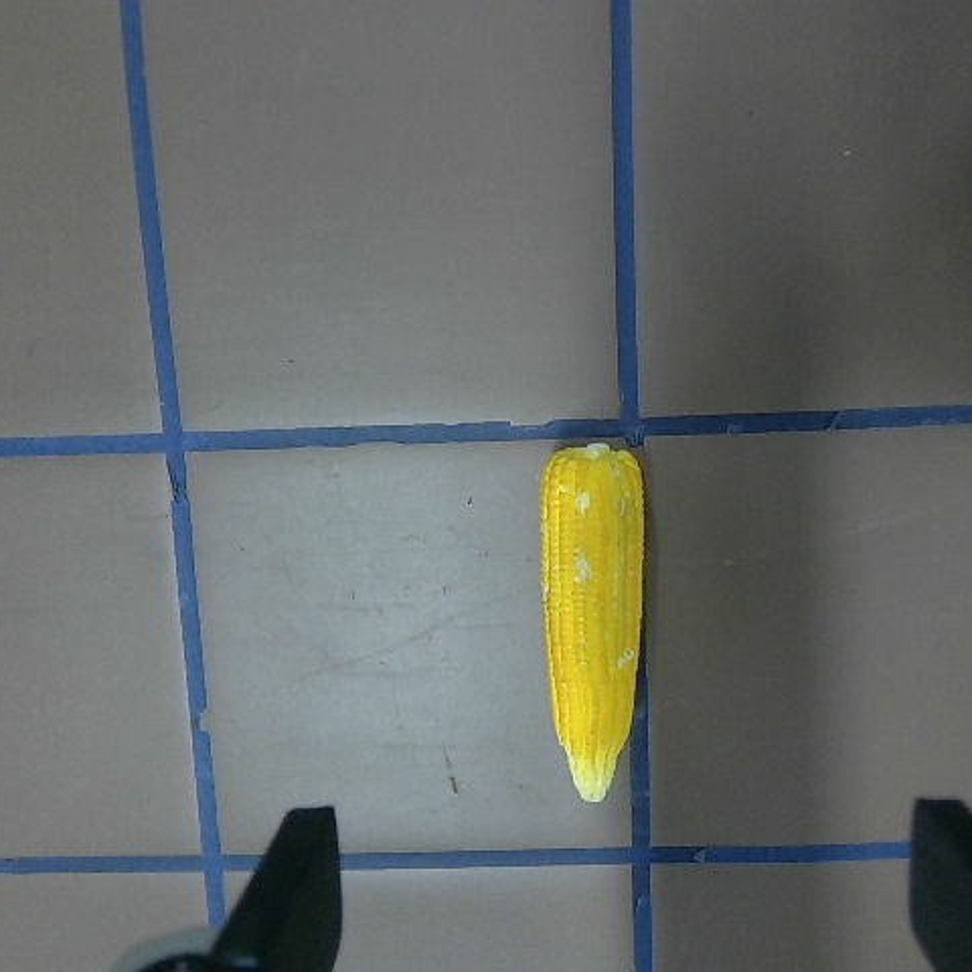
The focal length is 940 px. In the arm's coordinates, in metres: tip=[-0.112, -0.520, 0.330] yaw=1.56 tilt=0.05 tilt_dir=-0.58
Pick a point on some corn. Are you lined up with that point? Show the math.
Corn: at (590, 497)
Spot straight below the gripper: (587, 523)
Gap right in the image: about 0.002 m
Gap up in the image: about 0.012 m
Image right, in the arm's axes = (cos(yaw), sin(yaw)) = (cos(1.56), sin(1.56)) = (0.011, 1.000)
Image up, in the arm's axes = (-sin(yaw), cos(yaw)) = (-1.000, 0.011)
Move = gap right * image right + gap up * image up = 0.002 * (0.011, 1.000) + 0.012 * (-1.000, 0.011) = (-0.012, 0.002) m
New position = tip + move = (-0.112, -0.520) + (-0.012, 0.002) = (-0.124, -0.518) m
Length of the move = sqrt((-0.012)^2 + 0.002^2) = 0.012 m
Lined up (within 0.02 m)? 0.012 < 0.02, so yes
